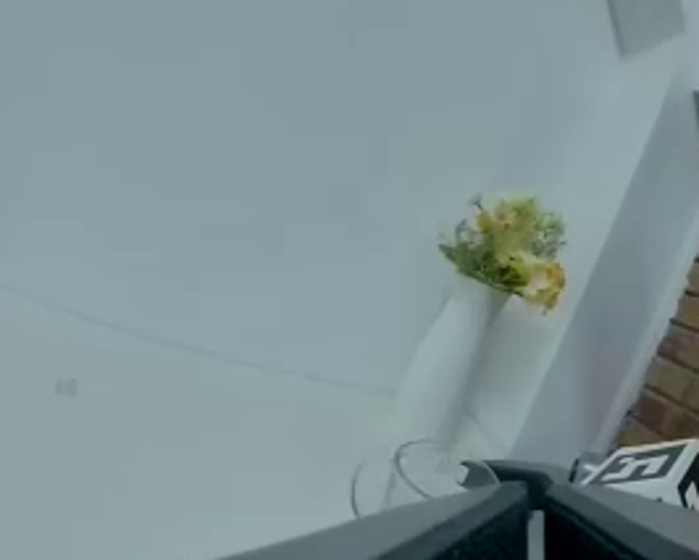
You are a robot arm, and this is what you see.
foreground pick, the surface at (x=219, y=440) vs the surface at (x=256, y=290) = surface at (x=219, y=440)
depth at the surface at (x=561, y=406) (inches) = 20.2
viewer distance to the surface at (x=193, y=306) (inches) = 21.5
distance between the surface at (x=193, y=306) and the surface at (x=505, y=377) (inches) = 17.7
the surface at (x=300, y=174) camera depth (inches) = 20.7
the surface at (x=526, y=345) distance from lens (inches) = 21.4
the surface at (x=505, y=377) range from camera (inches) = 22.3
